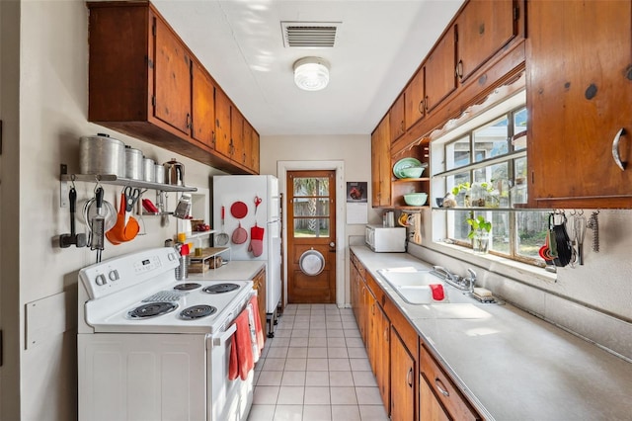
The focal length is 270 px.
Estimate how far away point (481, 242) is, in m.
1.98
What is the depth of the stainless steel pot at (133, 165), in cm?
154.0
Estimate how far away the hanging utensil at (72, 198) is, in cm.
129.1
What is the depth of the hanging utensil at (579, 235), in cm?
113.7
